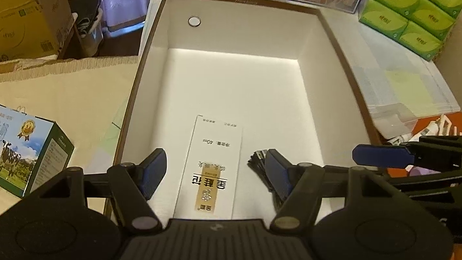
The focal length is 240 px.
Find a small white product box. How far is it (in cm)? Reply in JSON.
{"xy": [206, 191], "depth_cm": 24.1}
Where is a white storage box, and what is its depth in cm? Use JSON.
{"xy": [263, 66], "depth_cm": 42.1}
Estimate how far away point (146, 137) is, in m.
0.279
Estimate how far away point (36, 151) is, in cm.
42.0
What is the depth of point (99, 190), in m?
0.084
